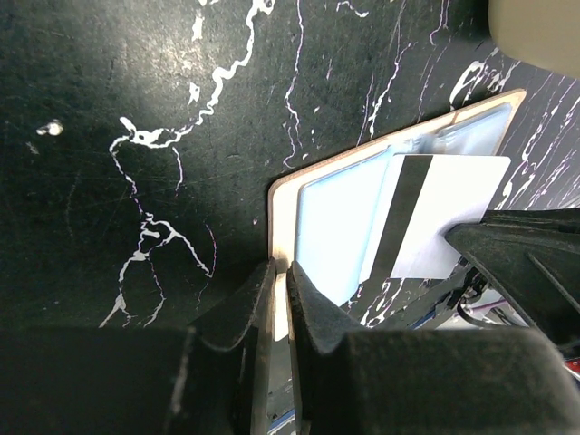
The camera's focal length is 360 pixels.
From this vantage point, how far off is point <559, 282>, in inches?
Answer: 6.5 in from the camera.
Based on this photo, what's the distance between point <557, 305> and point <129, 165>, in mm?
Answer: It's about 203 mm.
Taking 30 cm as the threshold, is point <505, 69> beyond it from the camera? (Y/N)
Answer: N
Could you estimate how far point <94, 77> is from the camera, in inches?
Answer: It's roughly 2.8 in from the lens.
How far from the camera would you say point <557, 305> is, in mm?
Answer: Looks like 175 mm.
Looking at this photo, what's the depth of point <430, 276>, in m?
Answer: Looks like 0.212 m.
